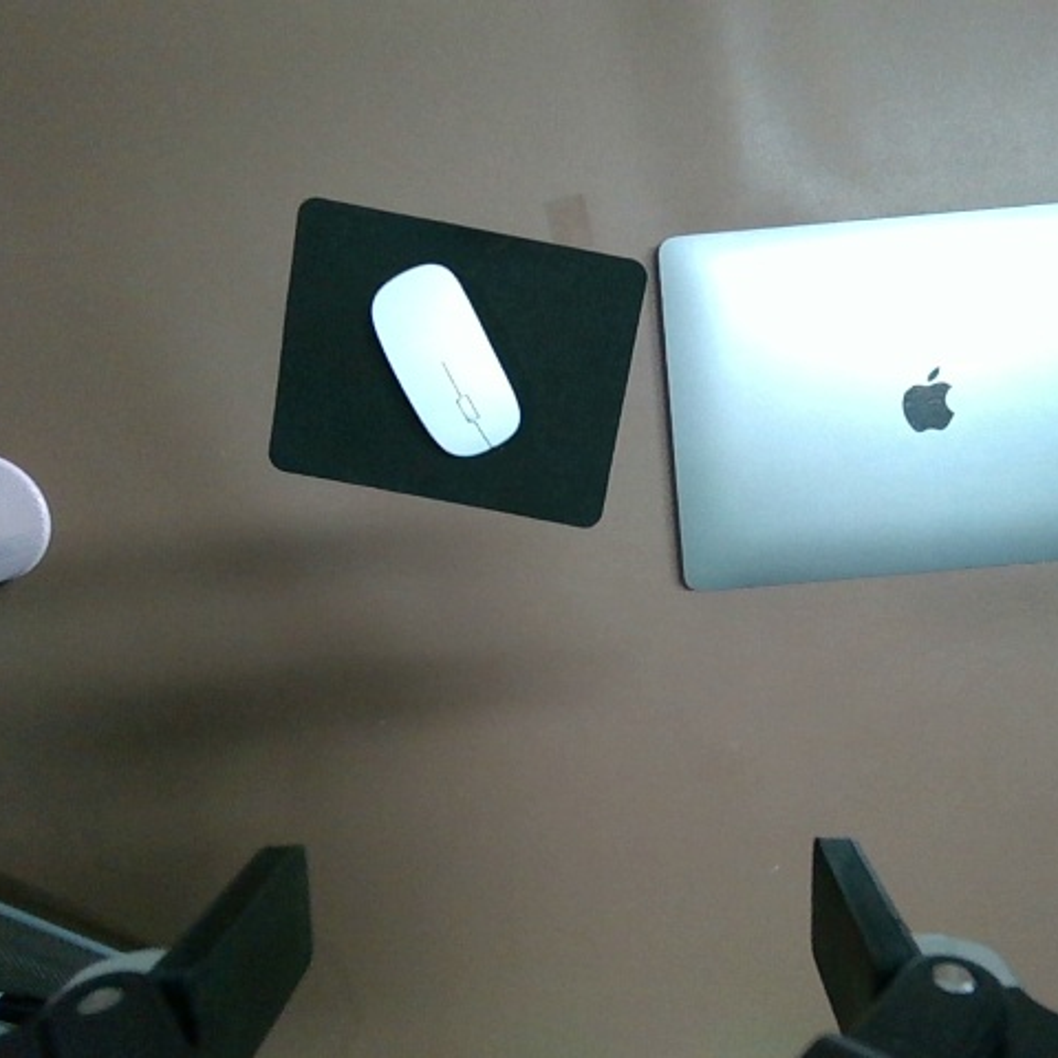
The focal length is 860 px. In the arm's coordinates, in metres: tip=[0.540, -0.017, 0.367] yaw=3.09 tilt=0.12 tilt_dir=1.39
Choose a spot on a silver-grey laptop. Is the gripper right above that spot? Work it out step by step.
Silver-grey laptop: pixel (913, 395)
Going straight down, the gripper lands at: (612, 514)
Offset right in the image: about 0.181 m
Offset up in the image: about 0.069 m
Image right, in the arm's axes = (cos(yaw), sin(yaw)) = (cos(3.09), sin(3.09)) = (-0.999, 0.052)
Image up, in the arm's axes = (-sin(yaw), cos(yaw)) = (-0.052, -0.999)
Move = offset right * image right + offset up * image up = 0.181 * (-0.999, 0.052) + 0.069 * (-0.052, -0.999) = (-0.184, -0.060) m
New position = tip + move = (0.540, -0.017) + (-0.184, -0.060) = (0.356, -0.077) m
Distance to move = sqrt((-0.184)^2 + (-0.060)^2) = 0.194 m
Lined up (within 0.02 m)? 0.194 >= 0.02, so no
